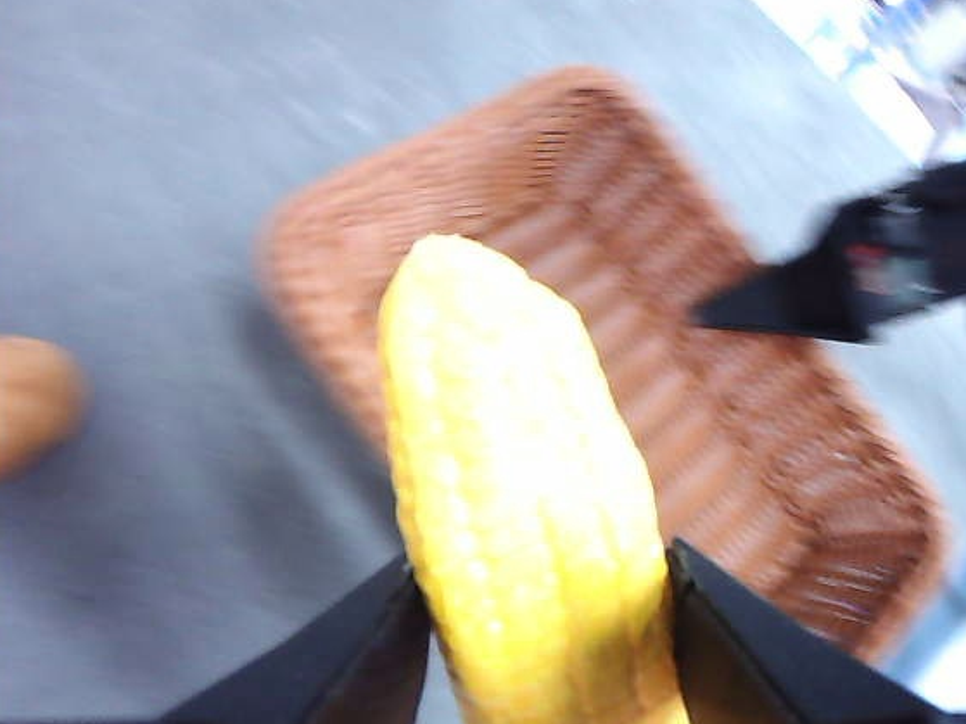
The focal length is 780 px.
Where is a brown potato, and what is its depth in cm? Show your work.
Position in the image: (37, 381)
Edge pixels: (34, 461), (36, 338)
Span in pixels = √((36 - 34)² + (461 - 338)²) = 123 px
Real span ≈ 5.6 cm
Distance from the camera = focal length × real span / span in pixels = 780 × 5.6 / 123 = 35.5 cm
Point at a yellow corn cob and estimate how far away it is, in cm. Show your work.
Position in the image: (524, 491)
Edge pixels: (410, 558), (654, 511)
Span in pixels = √((654 - 410)² + (558 - 511)²) = 248 px
Real span ≈ 4.1 cm
Distance from the camera = focal length × real span / span in pixels = 780 × 4.1 / 248 = 12.9 cm
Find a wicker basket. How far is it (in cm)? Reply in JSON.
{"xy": [776, 474], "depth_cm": 48.5}
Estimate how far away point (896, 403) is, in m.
0.619
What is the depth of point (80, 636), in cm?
34.5
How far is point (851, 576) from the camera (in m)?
0.434
